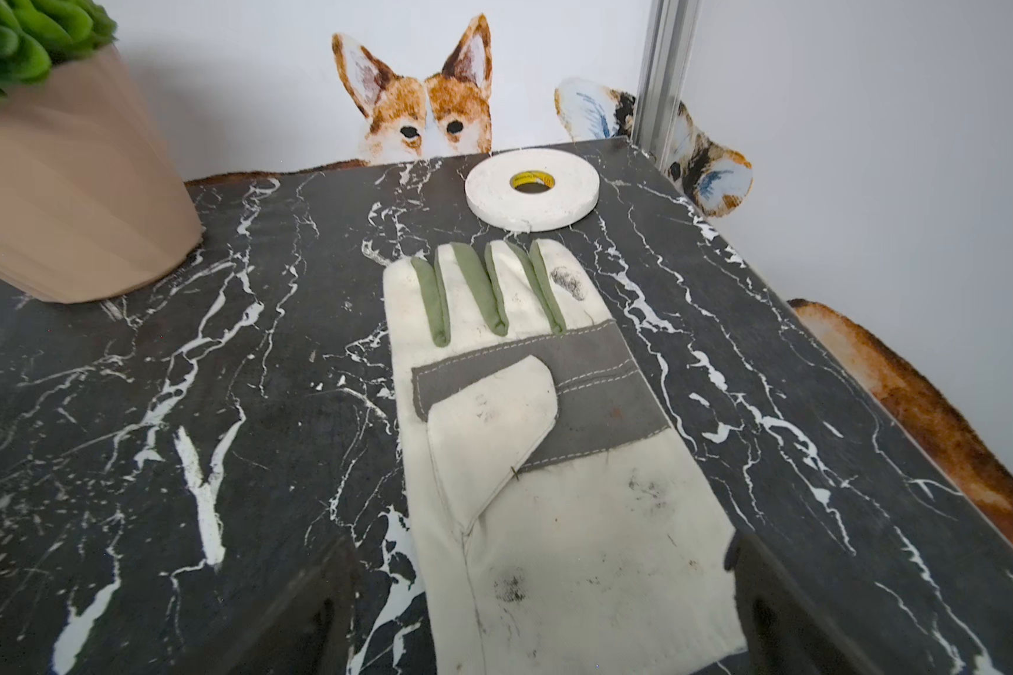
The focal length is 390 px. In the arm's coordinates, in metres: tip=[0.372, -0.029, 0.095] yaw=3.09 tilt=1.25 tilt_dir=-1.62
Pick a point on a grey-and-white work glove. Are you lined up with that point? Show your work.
Grey-and-white work glove: at (570, 524)
Going straight down, the gripper lands at: (545, 626)
Gap right in the image ≈ 0.010 m
Gap up in the image ≈ 0.036 m
Image right, in the arm's axes = (cos(yaw), sin(yaw)) = (cos(3.09), sin(3.09)) = (-0.999, 0.052)
Image up, in the arm's axes = (-sin(yaw), cos(yaw)) = (-0.052, -0.999)
Move = gap right · image right + gap up · image up = 0.010 · (-0.999, 0.052) + 0.036 · (-0.052, -0.999) = (-0.012, -0.035) m
Target = tip + move = (0.372, -0.029) + (-0.012, -0.035) = (0.360, -0.064) m
Length of the move = √((-0.012)² + (-0.035)²) = 0.037 m
Lined up (within 0.02 m)? 0.037 ≥ 0.02, so no
